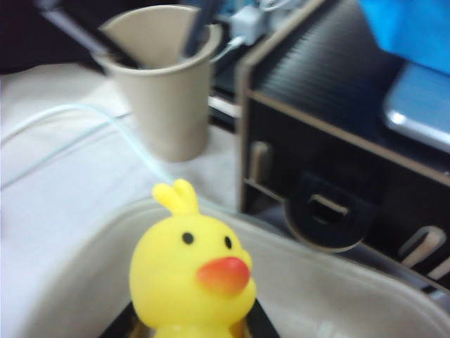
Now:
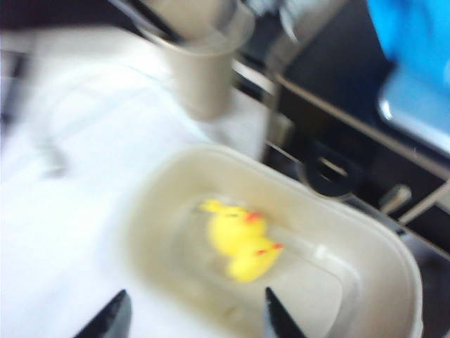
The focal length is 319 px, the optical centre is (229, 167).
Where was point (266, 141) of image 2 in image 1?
[243, 180]
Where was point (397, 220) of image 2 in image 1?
[427, 275]
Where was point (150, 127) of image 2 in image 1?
[110, 172]
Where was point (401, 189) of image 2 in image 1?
[431, 233]
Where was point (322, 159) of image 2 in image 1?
[316, 197]
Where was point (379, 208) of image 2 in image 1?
[400, 261]
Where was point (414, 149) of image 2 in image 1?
[446, 173]
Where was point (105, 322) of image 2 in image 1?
on the gripper
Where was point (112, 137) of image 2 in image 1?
[62, 186]
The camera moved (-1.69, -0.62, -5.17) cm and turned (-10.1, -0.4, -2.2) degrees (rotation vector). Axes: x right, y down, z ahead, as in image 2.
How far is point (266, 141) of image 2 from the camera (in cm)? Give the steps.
In image 1: (243, 180)
Lens distortion: small
Corrected for the turn = (243, 180) rotated by (10.1, 0.4, 2.2) degrees = (246, 124)
Parallax in x = 246 - 266 = -20 px
Pixels from centre = 246 - 229 = 17 px
Depth = (focal length * move right - pixels from centre * move ahead) / parallax = (319 * (-1.69) - 17 * (-5.17)) / (-20) = (-539.11 - (-87.89)) / (-20) = -451.22 / (-20) = 22.6 cm
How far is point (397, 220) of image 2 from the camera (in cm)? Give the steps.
In image 1: (427, 275)
Lens distortion: small
Corrected for the turn = (427, 275) rotated by (10.1, 0.4, 2.2) degrees = (418, 223)
Parallax in x = 418 - 397 = 21 px
Pixels from centre = 418 - 229 = 189 px
Depth = (focal length * move right - pixels from centre * move ahead) / parallax = (319 * (-1.69) - 189 * (-5.17)) / 21 = (-539.11 - (-977.13)) / 21 = 438.02 / 21 = 20.9 cm
